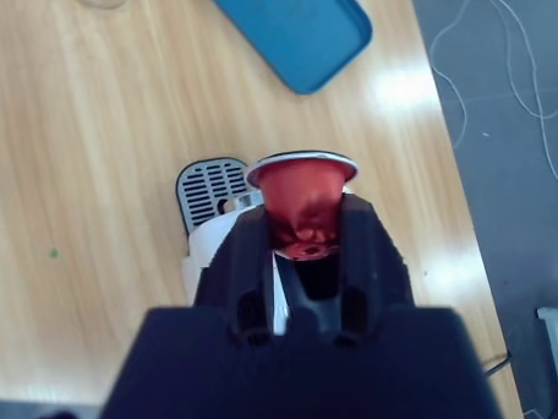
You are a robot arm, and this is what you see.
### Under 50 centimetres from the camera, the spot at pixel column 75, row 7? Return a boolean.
True

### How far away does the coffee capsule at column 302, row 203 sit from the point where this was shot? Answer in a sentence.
The coffee capsule at column 302, row 203 lies at roughly 10.5 centimetres from the camera.

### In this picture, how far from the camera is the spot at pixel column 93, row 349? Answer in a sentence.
Looking through the camera, the spot at pixel column 93, row 349 is about 34.5 centimetres away.

